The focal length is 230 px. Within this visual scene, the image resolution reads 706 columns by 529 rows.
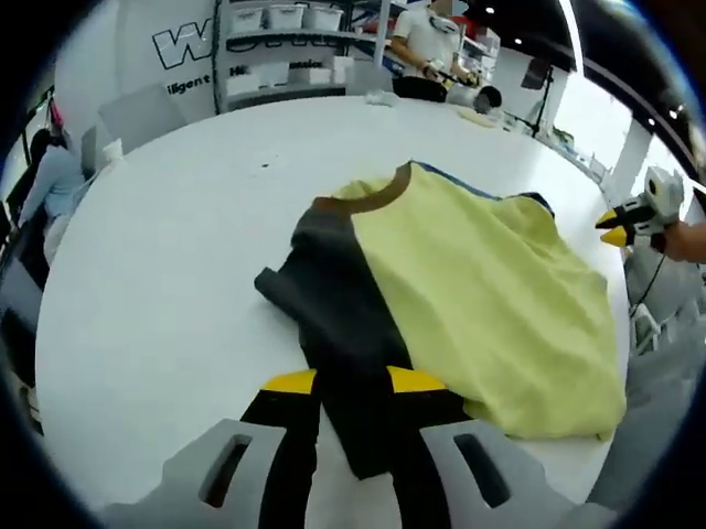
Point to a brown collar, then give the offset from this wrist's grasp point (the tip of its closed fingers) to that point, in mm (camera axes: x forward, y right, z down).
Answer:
(381,194), offset (105, 27, -120)

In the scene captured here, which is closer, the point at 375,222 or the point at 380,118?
the point at 375,222

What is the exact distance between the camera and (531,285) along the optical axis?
0.167m

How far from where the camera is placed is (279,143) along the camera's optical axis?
373 mm

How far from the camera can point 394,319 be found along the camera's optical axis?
14.1cm

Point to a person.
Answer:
(430,38)

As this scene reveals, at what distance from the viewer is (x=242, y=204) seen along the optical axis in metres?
0.241

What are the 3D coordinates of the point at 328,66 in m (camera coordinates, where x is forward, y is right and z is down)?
(1.676, -0.287, -1.933)

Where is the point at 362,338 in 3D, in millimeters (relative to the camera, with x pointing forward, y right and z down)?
(125, 3, 42)

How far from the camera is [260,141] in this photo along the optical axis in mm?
382

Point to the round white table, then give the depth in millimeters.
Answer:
[167,276], 165 millimeters

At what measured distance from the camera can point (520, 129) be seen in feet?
4.090

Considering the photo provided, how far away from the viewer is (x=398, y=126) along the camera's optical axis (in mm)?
528

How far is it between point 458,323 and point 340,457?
0.112 m

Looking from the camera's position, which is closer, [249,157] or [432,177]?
[432,177]

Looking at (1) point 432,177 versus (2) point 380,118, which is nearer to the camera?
(1) point 432,177

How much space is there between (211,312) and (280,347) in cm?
6.4

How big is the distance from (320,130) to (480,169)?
1.127 ft

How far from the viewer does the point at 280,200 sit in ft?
0.825

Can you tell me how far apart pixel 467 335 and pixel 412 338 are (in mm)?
39
